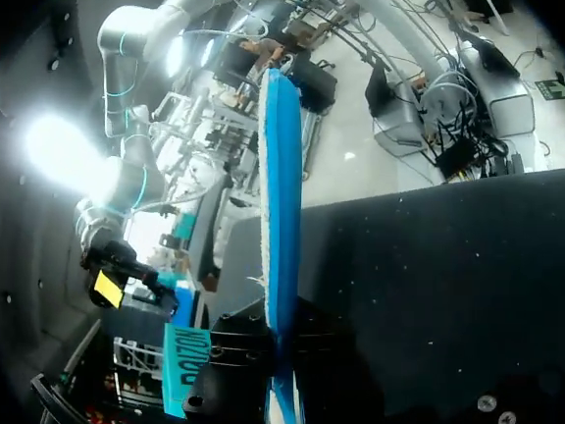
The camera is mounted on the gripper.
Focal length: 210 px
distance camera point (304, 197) 175 cm
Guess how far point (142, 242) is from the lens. 403 cm
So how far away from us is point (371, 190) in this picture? 113 cm
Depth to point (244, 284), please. 46 cm
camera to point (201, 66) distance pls 412 cm
